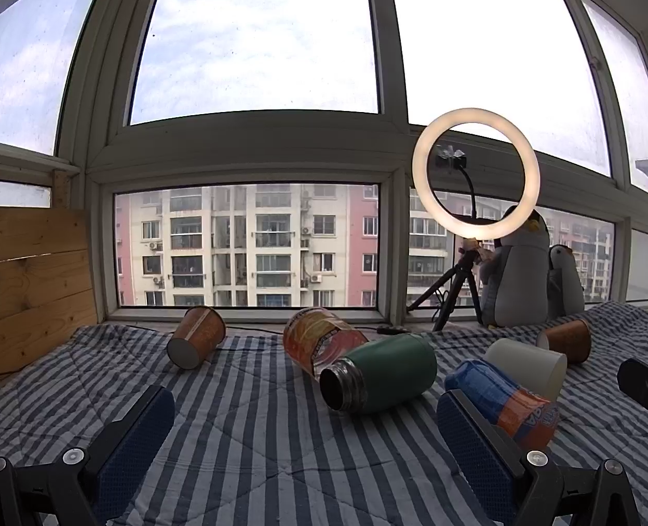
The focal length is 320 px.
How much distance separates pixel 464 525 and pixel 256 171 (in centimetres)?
67.0

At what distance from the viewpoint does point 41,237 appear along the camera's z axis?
16.80 inches

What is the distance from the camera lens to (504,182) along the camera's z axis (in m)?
0.652

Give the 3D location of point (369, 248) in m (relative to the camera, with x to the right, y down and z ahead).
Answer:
(0.106, -0.035, 0.733)

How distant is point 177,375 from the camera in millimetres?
380

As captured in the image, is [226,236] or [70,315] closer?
[70,315]

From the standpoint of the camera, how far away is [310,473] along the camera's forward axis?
217 mm

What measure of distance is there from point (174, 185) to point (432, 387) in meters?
0.650

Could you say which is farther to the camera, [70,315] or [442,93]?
[442,93]

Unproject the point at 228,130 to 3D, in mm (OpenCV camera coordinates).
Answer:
(-197, -285, 615)

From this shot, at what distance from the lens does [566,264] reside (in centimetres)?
66.8

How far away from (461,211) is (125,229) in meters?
0.788

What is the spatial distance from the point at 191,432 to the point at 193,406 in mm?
53

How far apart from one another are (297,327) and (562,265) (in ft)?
2.367

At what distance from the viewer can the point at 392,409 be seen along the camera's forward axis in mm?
322

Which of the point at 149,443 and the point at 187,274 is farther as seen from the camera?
the point at 187,274

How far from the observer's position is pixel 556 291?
658 millimetres

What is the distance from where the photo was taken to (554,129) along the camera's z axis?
2.406ft

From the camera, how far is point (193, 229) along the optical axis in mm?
692

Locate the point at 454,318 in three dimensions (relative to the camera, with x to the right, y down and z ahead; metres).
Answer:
(0.314, 0.126, 0.714)

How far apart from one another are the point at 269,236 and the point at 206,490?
0.576 meters

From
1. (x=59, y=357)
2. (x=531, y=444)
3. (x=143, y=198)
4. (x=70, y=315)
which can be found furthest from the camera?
(x=143, y=198)

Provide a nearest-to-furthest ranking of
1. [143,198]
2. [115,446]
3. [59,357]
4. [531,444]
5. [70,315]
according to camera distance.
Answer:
1. [115,446]
2. [531,444]
3. [59,357]
4. [70,315]
5. [143,198]
